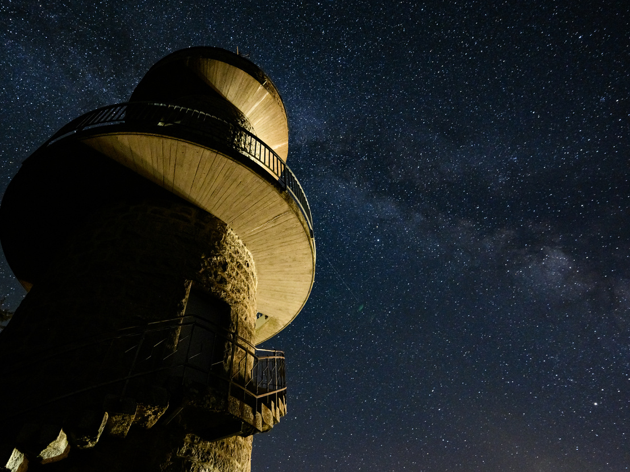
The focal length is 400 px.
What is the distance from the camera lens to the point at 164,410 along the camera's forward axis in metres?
4.55

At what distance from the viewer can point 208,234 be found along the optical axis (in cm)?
805

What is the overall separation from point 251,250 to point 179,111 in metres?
3.73

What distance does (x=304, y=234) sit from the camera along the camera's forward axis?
924cm

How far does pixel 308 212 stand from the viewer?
9.53 metres

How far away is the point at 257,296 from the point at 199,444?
562cm

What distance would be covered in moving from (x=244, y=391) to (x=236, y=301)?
2107mm

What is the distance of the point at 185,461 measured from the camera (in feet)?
16.8

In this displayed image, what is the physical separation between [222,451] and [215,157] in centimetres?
502

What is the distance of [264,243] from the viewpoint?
9.32 meters

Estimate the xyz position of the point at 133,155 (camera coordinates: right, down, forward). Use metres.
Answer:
(-3.61, -1.60, 7.53)

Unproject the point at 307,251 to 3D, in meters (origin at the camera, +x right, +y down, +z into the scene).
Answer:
(-0.26, 0.36, 9.57)

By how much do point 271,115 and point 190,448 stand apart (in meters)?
11.8

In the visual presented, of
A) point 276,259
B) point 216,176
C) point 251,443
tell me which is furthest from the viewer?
point 276,259

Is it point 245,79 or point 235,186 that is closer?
point 235,186

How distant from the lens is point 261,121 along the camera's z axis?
14491mm

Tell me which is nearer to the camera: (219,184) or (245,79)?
(219,184)

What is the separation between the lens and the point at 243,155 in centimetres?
788

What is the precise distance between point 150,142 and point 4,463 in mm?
5408

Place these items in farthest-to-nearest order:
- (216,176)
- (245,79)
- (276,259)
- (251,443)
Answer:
(245,79) > (276,259) > (216,176) > (251,443)

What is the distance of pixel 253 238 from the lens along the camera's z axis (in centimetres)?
917

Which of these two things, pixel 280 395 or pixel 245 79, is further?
pixel 245 79

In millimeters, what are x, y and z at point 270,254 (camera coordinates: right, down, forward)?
(-1158, 436, 9629)
